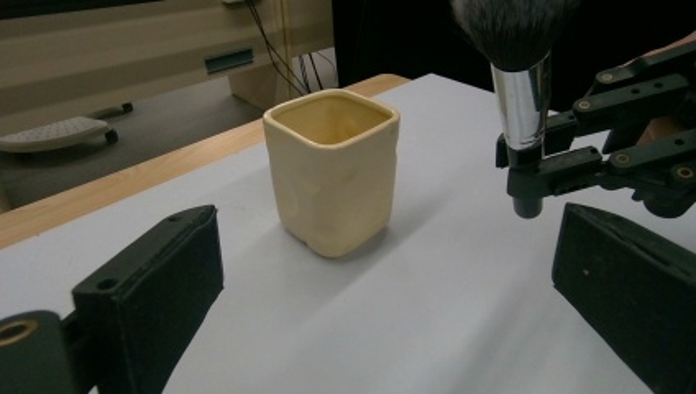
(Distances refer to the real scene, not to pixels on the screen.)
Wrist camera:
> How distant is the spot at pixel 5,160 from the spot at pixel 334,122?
approx. 194.2 cm
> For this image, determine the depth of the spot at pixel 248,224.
approx. 33.1 cm
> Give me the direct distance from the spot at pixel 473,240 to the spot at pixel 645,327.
approx. 25.3 cm
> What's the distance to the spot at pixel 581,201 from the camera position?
approx. 35.3 cm
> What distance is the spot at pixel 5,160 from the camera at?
approx. 155.2 cm
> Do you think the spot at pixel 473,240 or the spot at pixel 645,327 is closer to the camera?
the spot at pixel 645,327
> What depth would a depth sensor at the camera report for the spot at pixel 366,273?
approx. 28.5 cm
